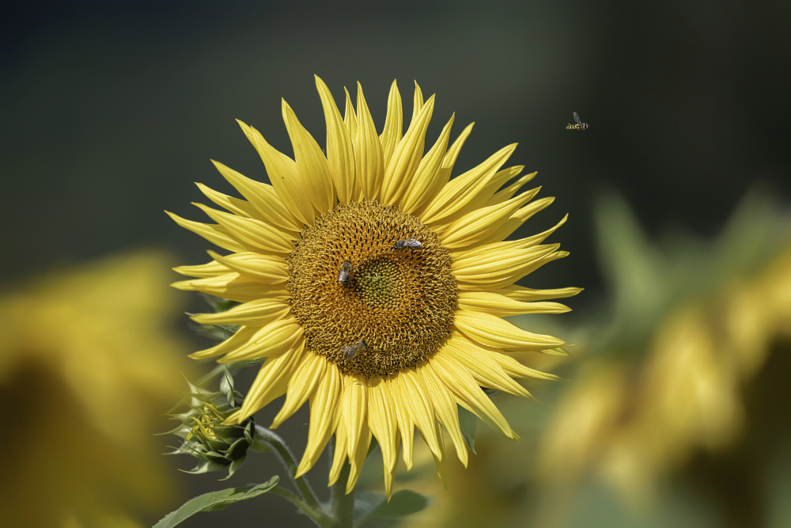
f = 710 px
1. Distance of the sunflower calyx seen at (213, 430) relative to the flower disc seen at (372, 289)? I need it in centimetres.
roughly 9.0 cm
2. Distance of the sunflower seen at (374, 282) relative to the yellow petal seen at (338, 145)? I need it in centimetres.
roughly 6.3 cm
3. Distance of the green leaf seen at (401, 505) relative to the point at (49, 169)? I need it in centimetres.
roughly 29.5 cm
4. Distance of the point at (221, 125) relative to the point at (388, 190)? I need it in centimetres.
roughly 22.4 cm
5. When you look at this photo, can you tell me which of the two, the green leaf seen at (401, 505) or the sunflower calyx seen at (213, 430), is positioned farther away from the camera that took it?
The green leaf is deeper.
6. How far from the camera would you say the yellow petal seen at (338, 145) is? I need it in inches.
About 12.2 in from the camera.
